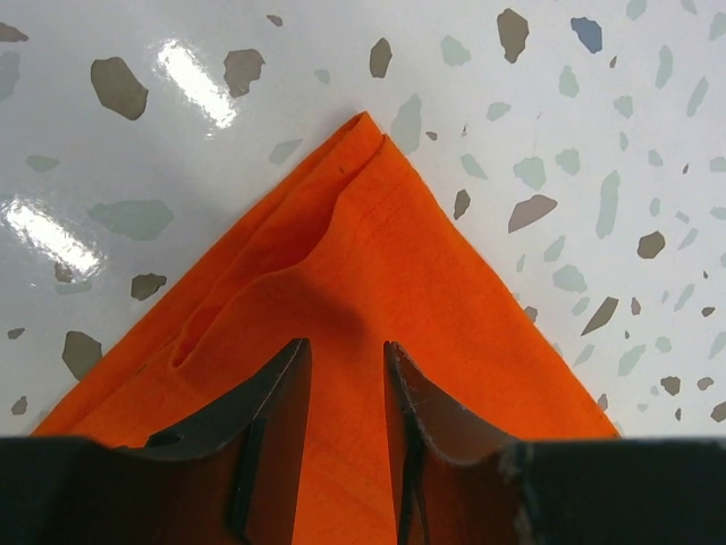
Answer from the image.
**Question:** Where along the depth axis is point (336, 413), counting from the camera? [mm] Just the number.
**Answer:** 180

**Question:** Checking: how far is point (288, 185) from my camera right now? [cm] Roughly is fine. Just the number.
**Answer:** 16

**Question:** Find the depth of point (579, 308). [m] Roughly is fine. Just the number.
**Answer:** 0.22

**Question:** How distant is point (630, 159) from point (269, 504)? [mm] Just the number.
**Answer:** 217

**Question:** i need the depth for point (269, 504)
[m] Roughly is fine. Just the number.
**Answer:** 0.08

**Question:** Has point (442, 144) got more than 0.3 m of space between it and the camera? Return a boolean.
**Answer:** False

